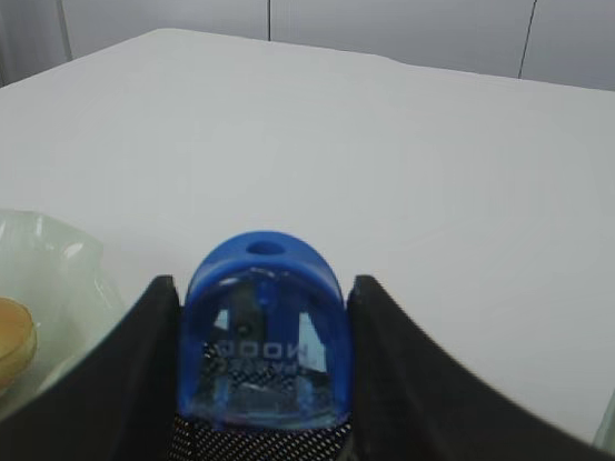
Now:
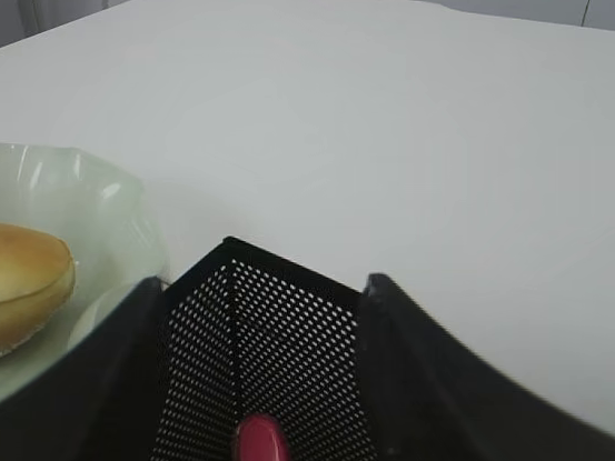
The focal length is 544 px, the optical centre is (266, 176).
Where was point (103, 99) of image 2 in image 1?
[66, 155]
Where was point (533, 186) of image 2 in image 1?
[472, 234]
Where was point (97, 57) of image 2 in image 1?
[59, 112]
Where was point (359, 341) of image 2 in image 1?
on the gripper
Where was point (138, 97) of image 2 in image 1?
[100, 152]
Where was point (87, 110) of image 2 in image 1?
[49, 167]
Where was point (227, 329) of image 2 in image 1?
moved
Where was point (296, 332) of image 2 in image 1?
moved
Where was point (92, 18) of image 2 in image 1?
[55, 72]
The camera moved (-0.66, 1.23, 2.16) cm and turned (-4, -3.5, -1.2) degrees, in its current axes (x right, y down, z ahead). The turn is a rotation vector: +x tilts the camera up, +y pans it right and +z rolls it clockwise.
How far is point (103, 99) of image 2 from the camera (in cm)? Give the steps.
Match in image 1: (66, 155)
Lens distortion: small
Corrected for the turn = (66, 155) rotated by (4, 3.5, 1.2) degrees = (103, 114)
Disparity in y = 114 - 99 = 15 px
Pixels from centre = 114 - 176 = -62 px
Depth = (focal length · move down - pixels from centre · move ahead) / disparity = (544 · 1.23 - (-62) · 2.16) / 15 = (669.12 - (-133.92)) / 15 = 803.04 / 15 = 53.5 cm
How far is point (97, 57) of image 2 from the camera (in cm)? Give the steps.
Match in image 1: (59, 112)
Lens distortion: small
Corrected for the turn = (59, 112) rotated by (4, 3.5, 1.2) degrees = (96, 71)
Disparity in y = 71 - 57 = 14 px
Pixels from centre = 71 - 176 = -105 px
Depth = (focal length · move down - pixels from centre · move ahead) / disparity = (544 · 1.23 - (-105) · 2.16) / 14 = (669.12 - (-226.8)) / 14 = 895.92 / 14 = 64.0 cm
